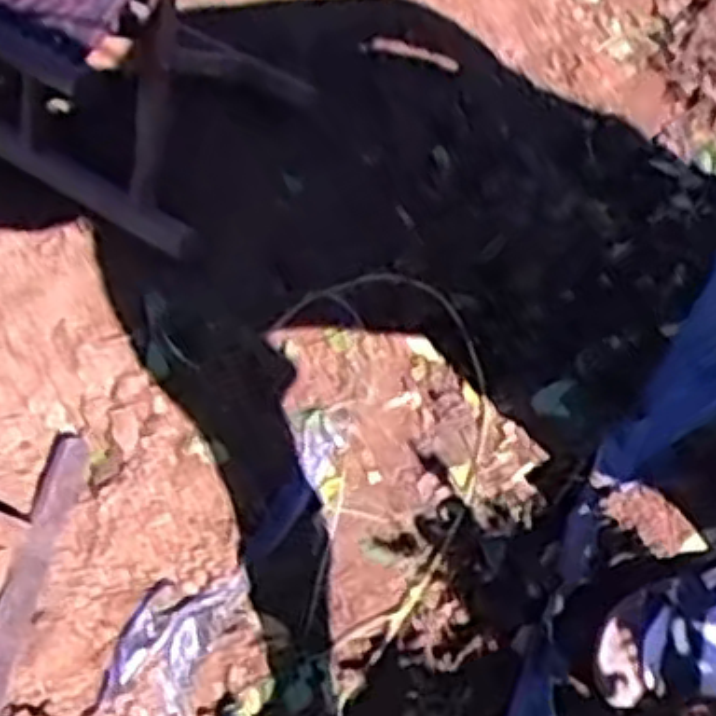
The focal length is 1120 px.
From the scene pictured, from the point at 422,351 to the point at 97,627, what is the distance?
0.435m

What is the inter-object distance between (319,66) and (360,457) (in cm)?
45.4

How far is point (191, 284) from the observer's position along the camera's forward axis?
1.228 meters

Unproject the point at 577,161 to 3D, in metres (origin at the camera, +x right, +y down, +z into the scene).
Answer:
(0.266, -0.239, 1.350)

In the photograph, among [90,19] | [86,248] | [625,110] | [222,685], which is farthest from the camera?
[625,110]

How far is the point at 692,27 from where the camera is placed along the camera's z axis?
1457 millimetres

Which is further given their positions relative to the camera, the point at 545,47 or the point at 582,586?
the point at 545,47

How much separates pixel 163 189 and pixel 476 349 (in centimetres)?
38.5

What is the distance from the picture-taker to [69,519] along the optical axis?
107.3 cm

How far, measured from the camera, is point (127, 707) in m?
1.021

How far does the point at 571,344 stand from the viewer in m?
1.222

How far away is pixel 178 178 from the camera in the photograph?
1240 mm

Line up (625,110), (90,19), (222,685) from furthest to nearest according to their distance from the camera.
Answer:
1. (625,110)
2. (222,685)
3. (90,19)

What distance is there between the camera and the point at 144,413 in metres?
1.129

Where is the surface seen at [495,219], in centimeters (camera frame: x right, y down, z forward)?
(16.0, -16.2, 130.5)

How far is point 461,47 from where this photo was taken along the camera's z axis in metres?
1.355

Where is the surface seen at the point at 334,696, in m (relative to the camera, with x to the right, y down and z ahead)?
(-0.022, 0.323, 1.088)

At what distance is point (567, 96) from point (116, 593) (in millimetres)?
802

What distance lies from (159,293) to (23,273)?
0.477 ft

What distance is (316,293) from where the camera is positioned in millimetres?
1166

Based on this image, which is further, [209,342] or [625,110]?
[625,110]

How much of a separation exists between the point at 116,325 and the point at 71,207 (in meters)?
0.179

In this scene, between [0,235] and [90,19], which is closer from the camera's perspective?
[90,19]
